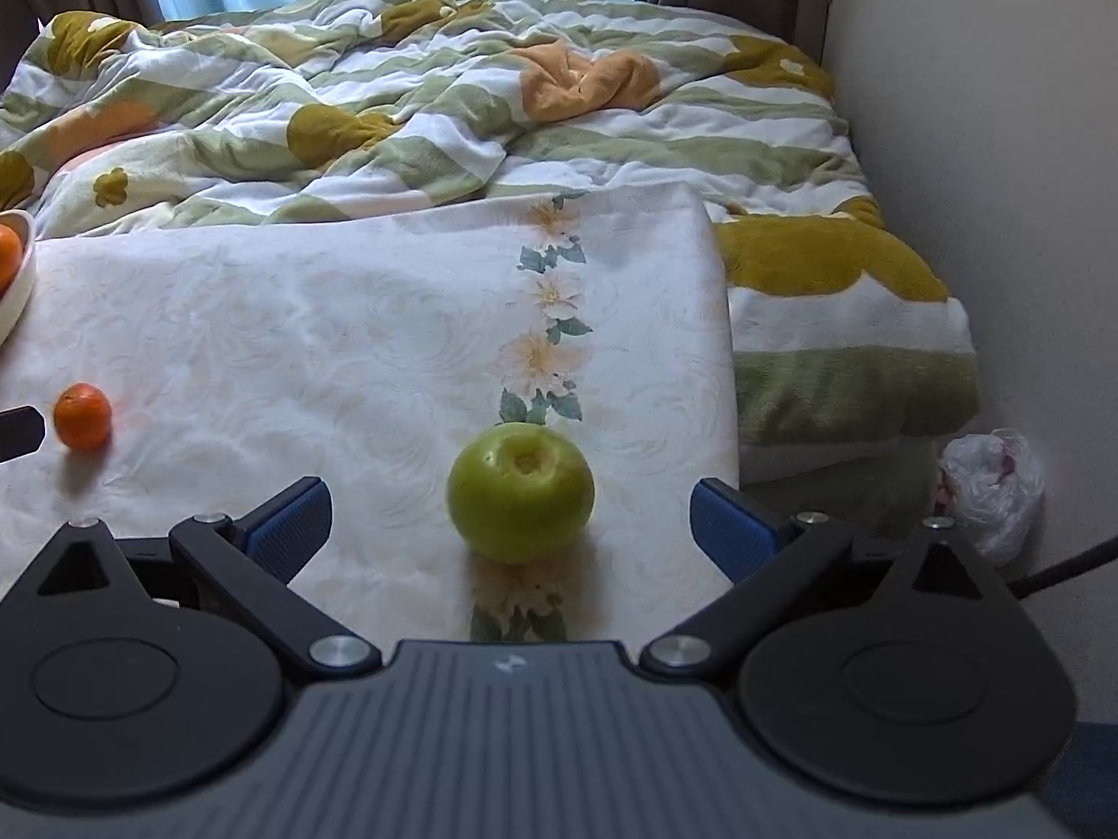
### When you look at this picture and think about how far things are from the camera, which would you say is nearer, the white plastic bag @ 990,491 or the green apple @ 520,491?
The green apple is nearer the lens.

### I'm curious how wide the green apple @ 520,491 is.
roughly 5.2cm

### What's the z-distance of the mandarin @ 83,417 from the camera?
Around 23.1cm.

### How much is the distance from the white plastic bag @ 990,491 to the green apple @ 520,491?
About 58.2cm, straight-line.

